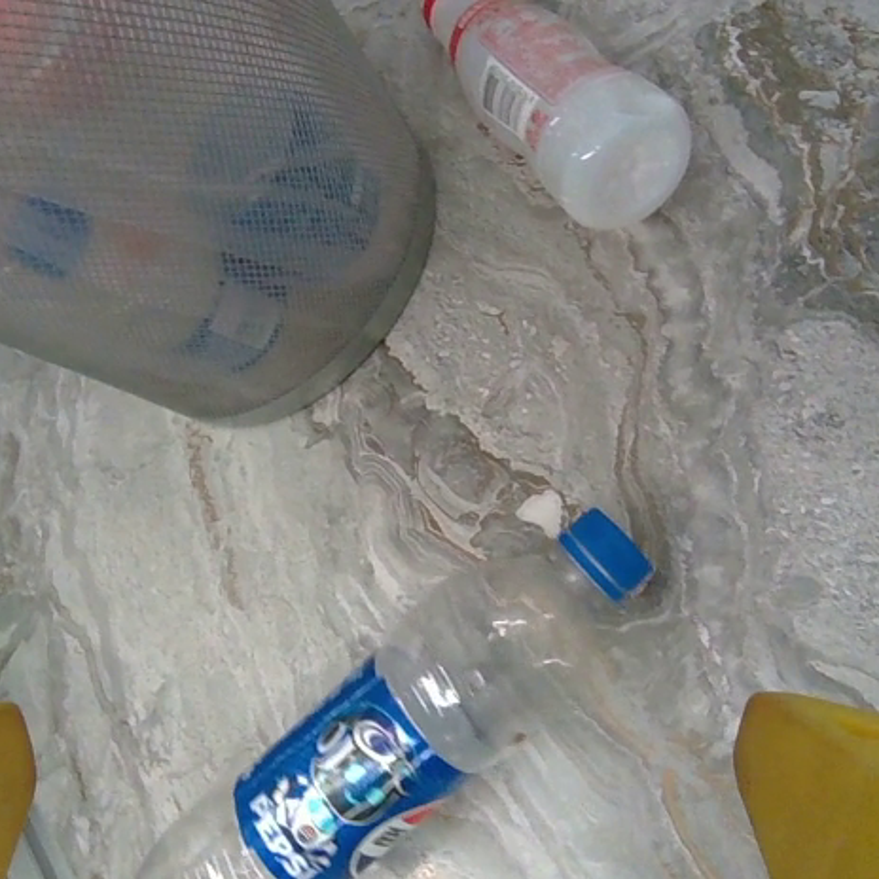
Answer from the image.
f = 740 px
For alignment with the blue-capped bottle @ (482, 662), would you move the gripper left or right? Right
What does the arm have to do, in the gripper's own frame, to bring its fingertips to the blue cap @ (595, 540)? 2.9 inches to the right, 2.4 inches down, 5.7 inches forward
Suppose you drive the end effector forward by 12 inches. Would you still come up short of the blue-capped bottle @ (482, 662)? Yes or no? No
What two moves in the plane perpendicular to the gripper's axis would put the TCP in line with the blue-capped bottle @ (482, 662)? 1.5 inches to the right, 4.6 inches down
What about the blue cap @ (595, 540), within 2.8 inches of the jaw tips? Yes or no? No
